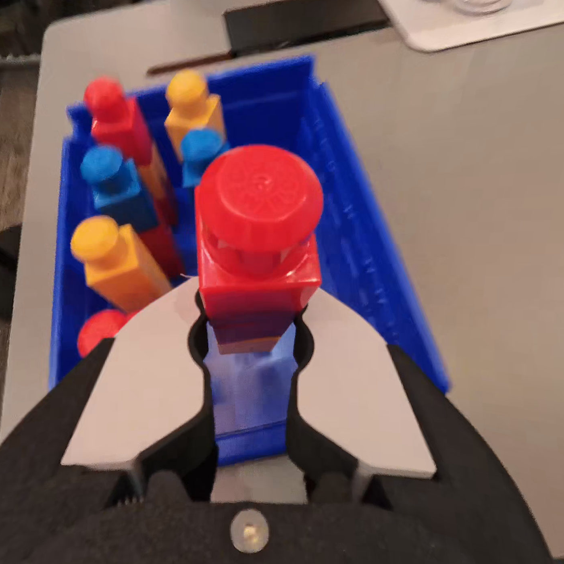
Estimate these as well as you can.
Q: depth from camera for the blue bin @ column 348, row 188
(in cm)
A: It's about 25.2 cm away.
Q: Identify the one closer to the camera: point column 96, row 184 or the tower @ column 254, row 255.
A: Pretty sure it's the tower @ column 254, row 255.
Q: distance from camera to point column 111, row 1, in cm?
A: 193.0 cm.
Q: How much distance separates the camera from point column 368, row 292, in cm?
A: The camera is 24.0 cm from point column 368, row 292.
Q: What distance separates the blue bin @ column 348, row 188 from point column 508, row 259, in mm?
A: Roughly 180 mm in a straight line.
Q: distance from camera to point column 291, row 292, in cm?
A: I'd estimate 8.8 cm.
